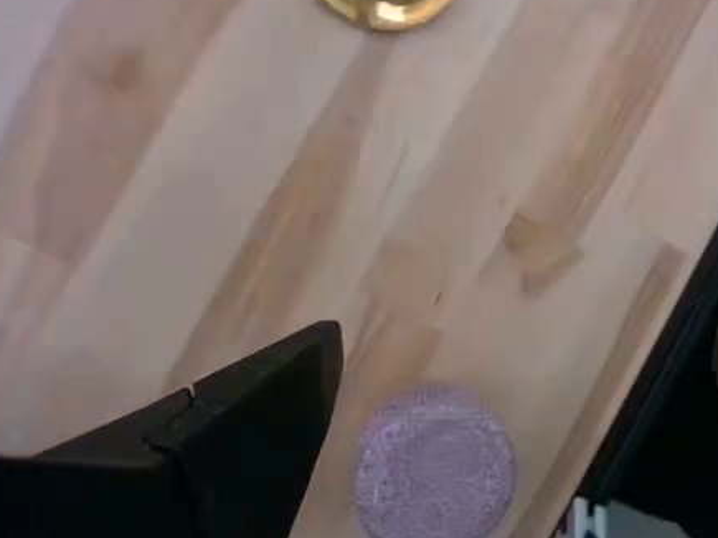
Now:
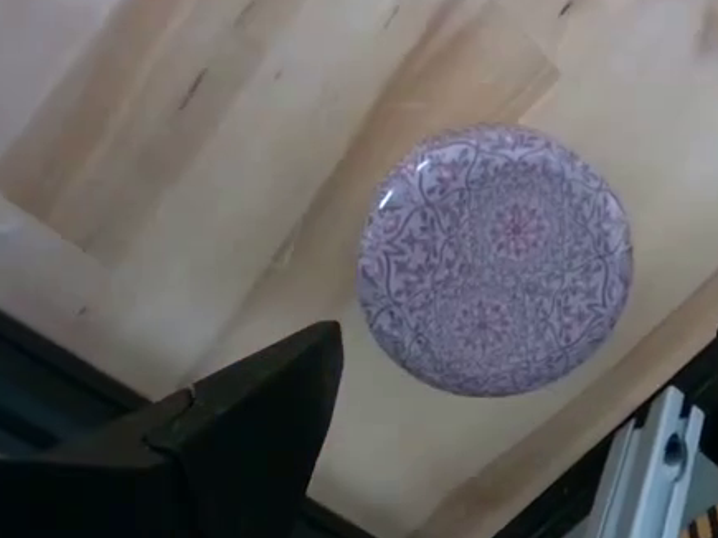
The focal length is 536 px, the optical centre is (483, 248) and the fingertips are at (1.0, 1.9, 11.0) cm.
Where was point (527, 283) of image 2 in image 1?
[456, 483]
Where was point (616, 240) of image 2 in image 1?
[500, 443]
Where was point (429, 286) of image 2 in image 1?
[402, 504]
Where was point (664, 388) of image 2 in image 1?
[571, 502]
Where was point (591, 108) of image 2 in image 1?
[468, 350]
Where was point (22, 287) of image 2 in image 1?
out of view
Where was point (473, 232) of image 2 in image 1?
[418, 465]
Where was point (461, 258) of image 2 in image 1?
[415, 482]
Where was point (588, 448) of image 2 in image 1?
out of view
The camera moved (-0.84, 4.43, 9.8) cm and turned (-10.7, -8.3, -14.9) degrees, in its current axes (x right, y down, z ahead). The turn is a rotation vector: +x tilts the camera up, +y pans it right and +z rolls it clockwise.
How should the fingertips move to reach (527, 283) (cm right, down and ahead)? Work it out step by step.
In image 1: (456, 483)
Lens distortion: small
Without the rotation = (456, 483) rotated by (10.7, 8.3, 14.9) degrees = (489, 368)
Shift in y = 368 − 283 = 85 px
Pixels from centre = 368 − 248 = 120 px
Depth = (focal length × move down − pixels from centre × move ahead) ÷ shift = (536 × 4.43 − 120 × 9.8) ÷ 85 = (2374.48 − 1176) ÷ 85 = 1198.48 ÷ 85 = 14.1 cm
Right of the camera = (x − centre x) × depth ÷ focal length = (527 − 483) × 14.1 ÷ 536 = 1.2 cm
Down from the camera = (y − centre y) × depth ÷ focal length = (283 − 248) × 14.1 ÷ 536 = 0.9 cm
Offset = (right, down, depth) − fingertips = (1.2, 0.9, 14.1) − (1.0, 1.9, 11.0) = (0.2, -1.0, 3.1) cm
Between the fingers? no
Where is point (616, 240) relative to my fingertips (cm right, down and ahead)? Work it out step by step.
In image 1: (500, 443)
Lens distortion: small
Without the rotation = (500, 443) rotated by (10.7, 8.3, 14.9) degrees = (539, 346)
Shift in y = 346 − 240 = 106 px
Pixels from centre = 346 − 248 = 98 px
Depth = (focal length × move down − pixels from centre × move ahead) ÷ shift = (536 × 4.43 − 98 × 9.8) ÷ 106 = (2374.48 − 960.4) ÷ 106 = 1414.08 ÷ 106 = 13.3 cm
Right of the camera = (x − centre x) × depth ÷ focal length = (616 − 483) × 13.3 ÷ 536 = 3.3 cm
Down from the camera = (y − centre y) × depth ÷ focal length = (240 − 248) × 13.3 ÷ 536 = -0.2 cm
Offset = (right, down, depth) − fingertips = (3.3, -0.2, 13.3) − (1.0, 1.9, 11.0) = (2.3, -2.1, 2.3) cm
Between the fingers? no
